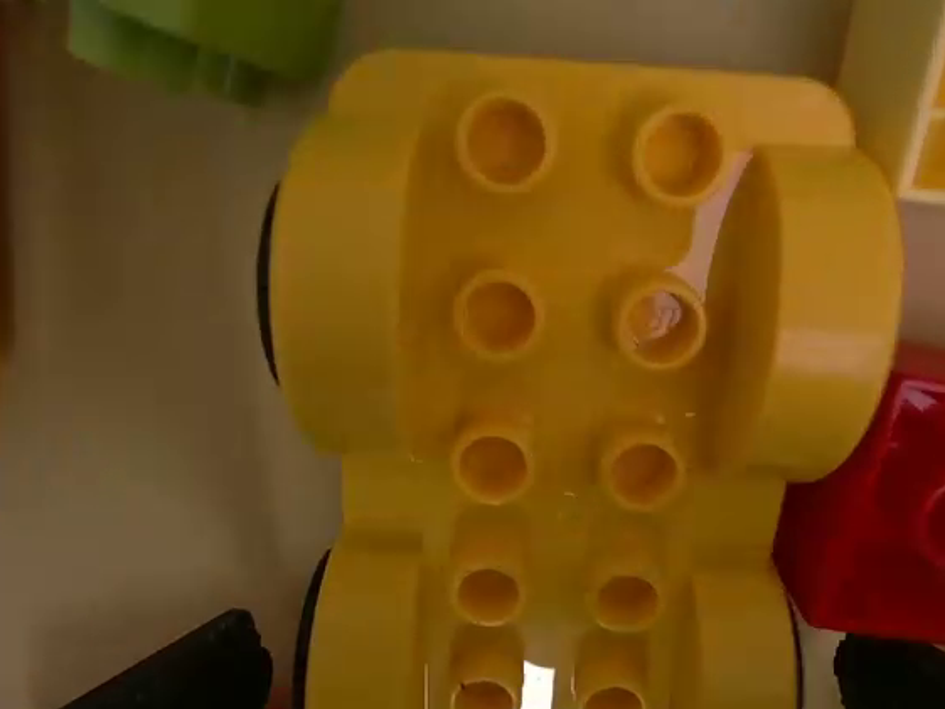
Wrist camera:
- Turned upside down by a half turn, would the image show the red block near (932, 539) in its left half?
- yes
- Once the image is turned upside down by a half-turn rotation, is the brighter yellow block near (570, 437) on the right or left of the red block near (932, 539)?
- right
